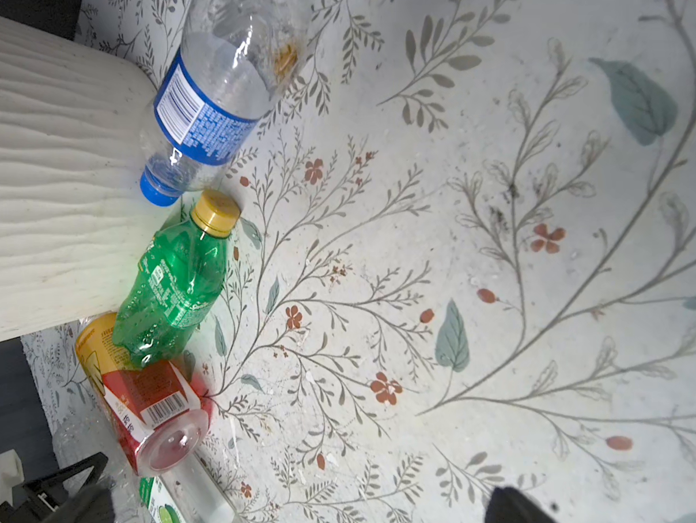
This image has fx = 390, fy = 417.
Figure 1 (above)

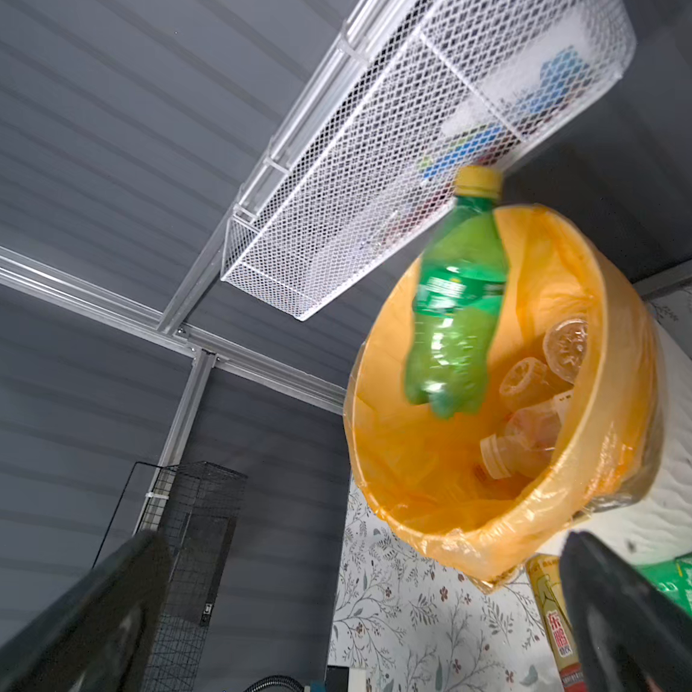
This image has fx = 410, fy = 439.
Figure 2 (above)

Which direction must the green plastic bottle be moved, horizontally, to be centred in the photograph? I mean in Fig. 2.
Left.

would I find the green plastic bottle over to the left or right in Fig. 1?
Left.

